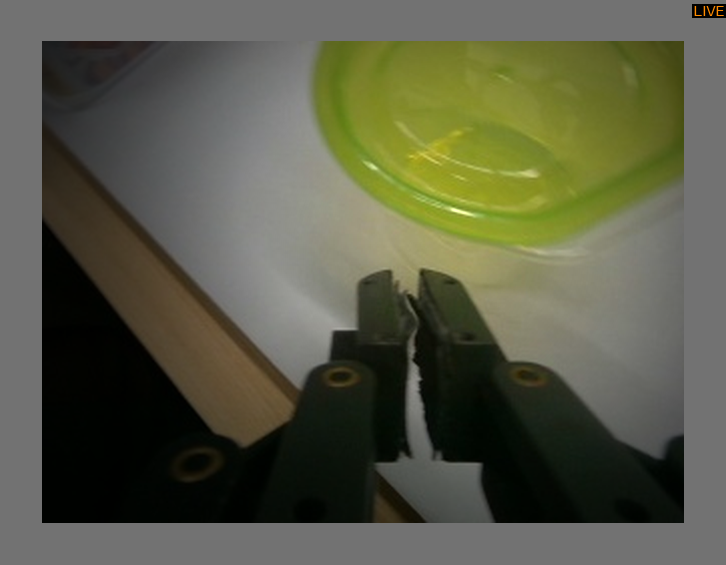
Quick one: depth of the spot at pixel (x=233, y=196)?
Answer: 19.6 centimetres
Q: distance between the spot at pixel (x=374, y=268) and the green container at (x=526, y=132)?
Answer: 8.8 centimetres
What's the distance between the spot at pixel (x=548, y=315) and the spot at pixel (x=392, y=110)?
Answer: 10.8 centimetres
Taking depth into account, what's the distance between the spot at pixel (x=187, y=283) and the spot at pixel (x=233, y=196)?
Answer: 4.4 centimetres
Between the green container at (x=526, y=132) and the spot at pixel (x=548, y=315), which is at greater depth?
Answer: the green container at (x=526, y=132)
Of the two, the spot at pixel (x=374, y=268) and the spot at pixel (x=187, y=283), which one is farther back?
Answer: the spot at pixel (x=187, y=283)
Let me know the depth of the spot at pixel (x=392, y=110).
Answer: 19.1 centimetres
